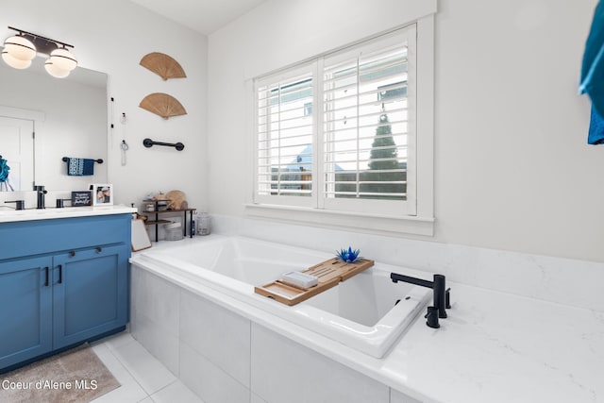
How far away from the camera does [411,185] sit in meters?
1.78

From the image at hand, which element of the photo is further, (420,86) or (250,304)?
(420,86)

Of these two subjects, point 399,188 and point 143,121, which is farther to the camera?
point 143,121

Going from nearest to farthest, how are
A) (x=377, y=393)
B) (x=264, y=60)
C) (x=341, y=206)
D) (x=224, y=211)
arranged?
(x=377, y=393), (x=341, y=206), (x=264, y=60), (x=224, y=211)

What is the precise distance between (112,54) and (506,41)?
9.32 ft

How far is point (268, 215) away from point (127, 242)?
110 cm

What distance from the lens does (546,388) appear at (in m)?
0.82

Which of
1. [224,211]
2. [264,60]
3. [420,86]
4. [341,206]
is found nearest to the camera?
[420,86]

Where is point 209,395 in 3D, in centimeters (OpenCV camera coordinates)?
(-48, 100, 150)

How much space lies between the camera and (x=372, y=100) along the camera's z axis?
1930 mm

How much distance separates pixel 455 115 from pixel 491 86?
206mm

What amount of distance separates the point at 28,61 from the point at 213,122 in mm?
1458

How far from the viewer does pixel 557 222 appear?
1.38m

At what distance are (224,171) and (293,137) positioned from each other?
1043 mm

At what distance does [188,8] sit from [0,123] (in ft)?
5.67

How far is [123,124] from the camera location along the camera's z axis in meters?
2.54

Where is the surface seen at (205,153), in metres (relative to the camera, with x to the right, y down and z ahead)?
(-1.06, -0.53, 3.19)

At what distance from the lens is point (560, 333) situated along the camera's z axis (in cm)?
112

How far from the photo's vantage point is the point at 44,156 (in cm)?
213

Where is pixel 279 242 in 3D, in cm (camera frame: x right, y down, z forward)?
(-19, 35, 250)

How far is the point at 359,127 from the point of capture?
1.95 m

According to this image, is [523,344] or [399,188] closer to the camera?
[523,344]

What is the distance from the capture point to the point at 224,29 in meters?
2.96
